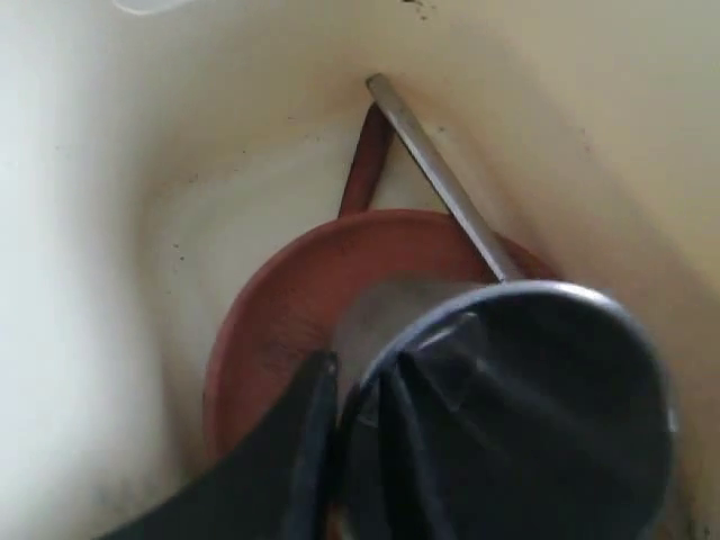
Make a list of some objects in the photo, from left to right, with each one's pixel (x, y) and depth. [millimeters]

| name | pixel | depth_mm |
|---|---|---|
| red plate | [289, 309] | 215 |
| metal rod | [447, 186] | 238 |

